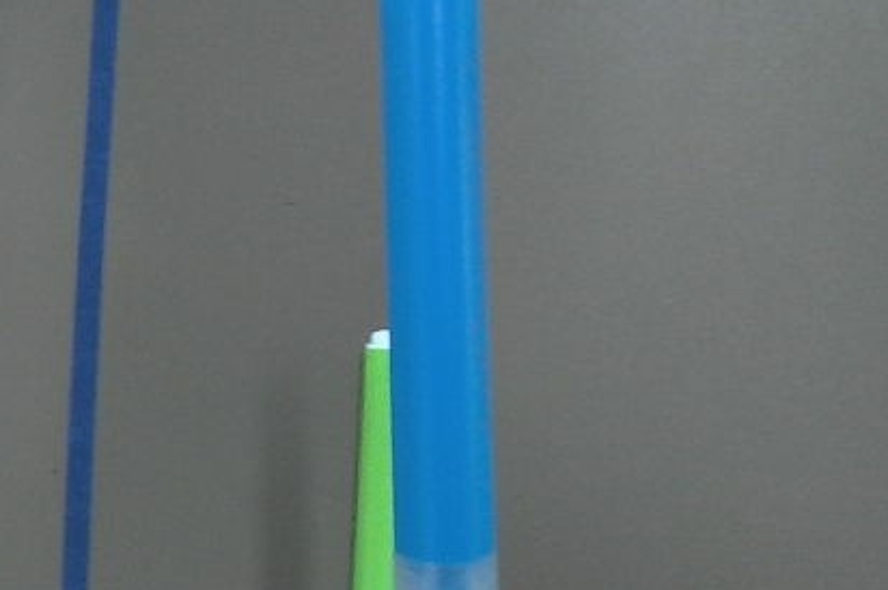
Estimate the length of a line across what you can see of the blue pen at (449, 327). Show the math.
Real span ≈ 1.4 cm
Edges: (392, 329), (485, 327)
Apparent span = sqrt((485 - 392)^2 + (329 - 327)^2) = 93 px
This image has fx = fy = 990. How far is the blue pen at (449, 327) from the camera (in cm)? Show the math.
Distance = focal length * real span / apparent span = 990 * 1.4 / 93 = 14.9 cm
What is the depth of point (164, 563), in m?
0.351
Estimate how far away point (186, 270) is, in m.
0.361
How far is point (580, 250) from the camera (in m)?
0.342
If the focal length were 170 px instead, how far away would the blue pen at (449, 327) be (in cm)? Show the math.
Distance = focal length * real span / apparent span = 170 * 1.4 / 93 = 2.6 cm
